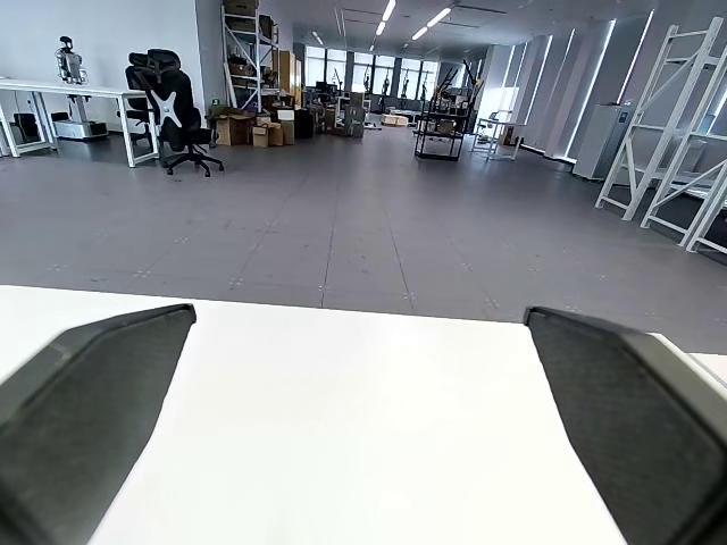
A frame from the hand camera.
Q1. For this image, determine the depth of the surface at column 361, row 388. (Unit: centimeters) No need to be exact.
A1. Roughly 34 centimeters

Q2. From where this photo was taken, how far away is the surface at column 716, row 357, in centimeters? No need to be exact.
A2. Roughly 44 centimeters

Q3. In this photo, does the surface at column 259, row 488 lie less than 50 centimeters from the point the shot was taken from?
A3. Yes

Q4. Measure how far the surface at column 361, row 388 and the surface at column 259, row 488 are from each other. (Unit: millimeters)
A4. Roughly 126 millimeters

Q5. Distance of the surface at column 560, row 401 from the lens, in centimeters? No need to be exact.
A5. Roughly 8 centimeters

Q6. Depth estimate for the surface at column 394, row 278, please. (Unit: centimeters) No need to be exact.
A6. Roughly 197 centimeters

